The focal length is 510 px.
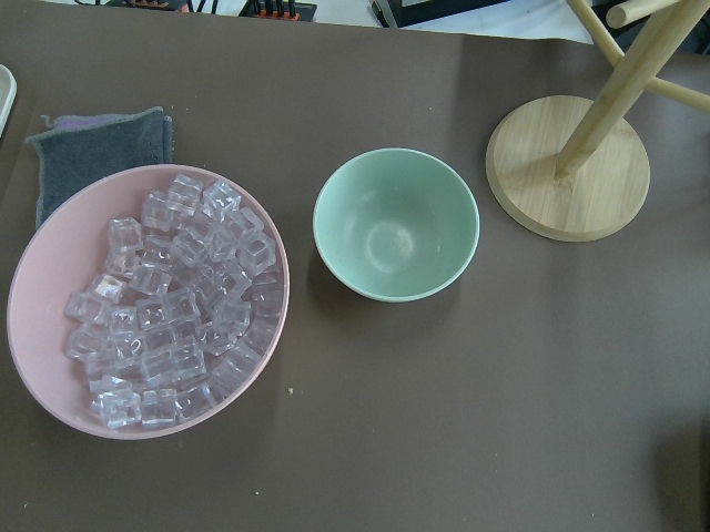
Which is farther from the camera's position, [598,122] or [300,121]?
[300,121]

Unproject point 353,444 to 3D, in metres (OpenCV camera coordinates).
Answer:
(-0.002, 0.147, 0.416)

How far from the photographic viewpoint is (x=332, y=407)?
0.42 meters

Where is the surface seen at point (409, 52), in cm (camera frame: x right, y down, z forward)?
(5.6, -22.2, 53.7)

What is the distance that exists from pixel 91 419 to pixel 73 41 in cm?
41.8

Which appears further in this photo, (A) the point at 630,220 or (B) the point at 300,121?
(B) the point at 300,121

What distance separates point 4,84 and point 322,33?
1.096 feet

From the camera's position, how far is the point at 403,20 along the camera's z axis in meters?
0.66

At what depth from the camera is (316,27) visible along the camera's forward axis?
1.806 ft

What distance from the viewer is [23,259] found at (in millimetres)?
369

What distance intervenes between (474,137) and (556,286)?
0.16 m

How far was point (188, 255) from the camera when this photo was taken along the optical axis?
1.340ft

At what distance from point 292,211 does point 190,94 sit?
0.17 metres

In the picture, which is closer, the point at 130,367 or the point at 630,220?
the point at 130,367

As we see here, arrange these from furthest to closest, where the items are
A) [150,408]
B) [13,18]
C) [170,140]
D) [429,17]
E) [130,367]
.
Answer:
[429,17] → [13,18] → [170,140] → [130,367] → [150,408]

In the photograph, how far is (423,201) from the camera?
17.83 inches

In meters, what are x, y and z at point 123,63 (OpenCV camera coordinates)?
(-0.245, -0.212, 0.540)

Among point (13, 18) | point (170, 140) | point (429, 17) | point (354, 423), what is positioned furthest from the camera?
point (429, 17)

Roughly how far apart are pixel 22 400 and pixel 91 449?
0.249 ft

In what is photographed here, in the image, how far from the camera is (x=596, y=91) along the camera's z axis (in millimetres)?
518

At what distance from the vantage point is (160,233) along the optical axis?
418 mm

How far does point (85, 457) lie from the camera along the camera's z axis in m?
0.42

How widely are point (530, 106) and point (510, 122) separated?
0.089 ft
